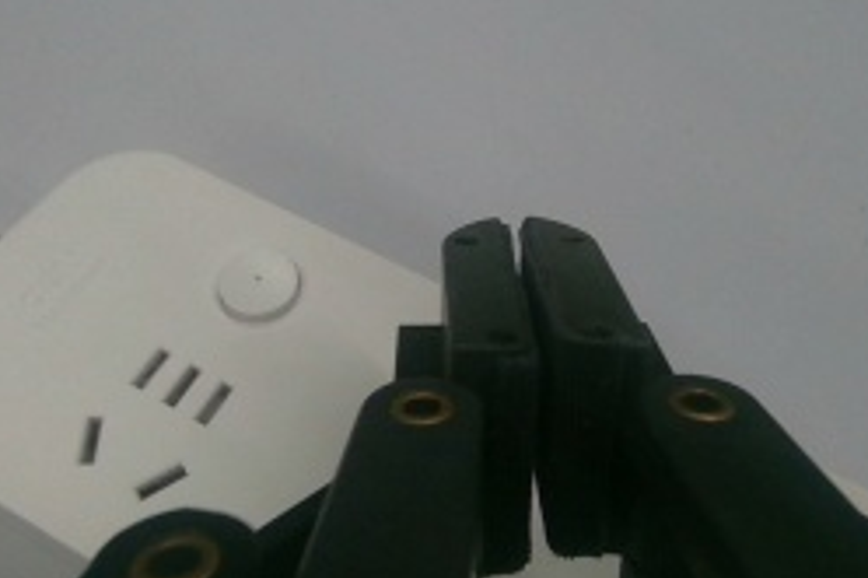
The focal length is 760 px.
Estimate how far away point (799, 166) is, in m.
0.207
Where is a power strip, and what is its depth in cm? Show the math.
Location: (134, 380)
Opposite edges: (45, 531), (251, 198)
Size in the image = √((251 − 45)² + (531 − 198)²) = 392 px
Real size ≈ 6.5 cm
Distance from the camera = focal length × real size ÷ size in the image = 760 × 6.5 ÷ 392 = 12.6 cm
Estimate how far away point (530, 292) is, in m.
0.083
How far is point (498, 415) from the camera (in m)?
0.072
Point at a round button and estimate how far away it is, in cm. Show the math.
Location: (257, 289)
Opposite edges: (218, 285), (299, 285)
Size in the image = 299 − 218 = 81 px
Real size ≈ 1.4 cm
Distance from the camera = focal length × real size ÷ size in the image = 760 × 1.4 ÷ 81 = 13.1 cm
